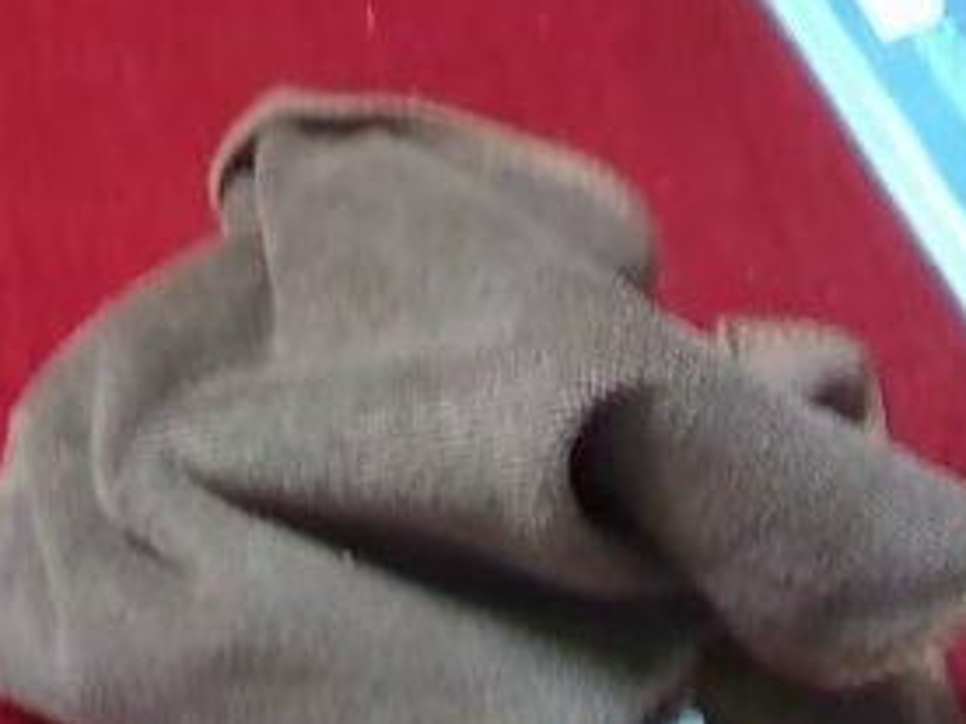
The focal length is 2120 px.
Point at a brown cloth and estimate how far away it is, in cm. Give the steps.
Pixel: (379, 512)
Endpoints: (59, 351), (940, 662)
Apparent size = sqrt((940 - 59)**2 + (662 - 351)**2) = 934 px
Real size ~ 15.0 cm
Distance = focal length * real size / apparent size = 2120 * 15.0 / 934 = 34.0 cm
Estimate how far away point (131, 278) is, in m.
0.439
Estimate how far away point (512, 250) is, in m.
0.322
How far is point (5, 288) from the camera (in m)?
0.441
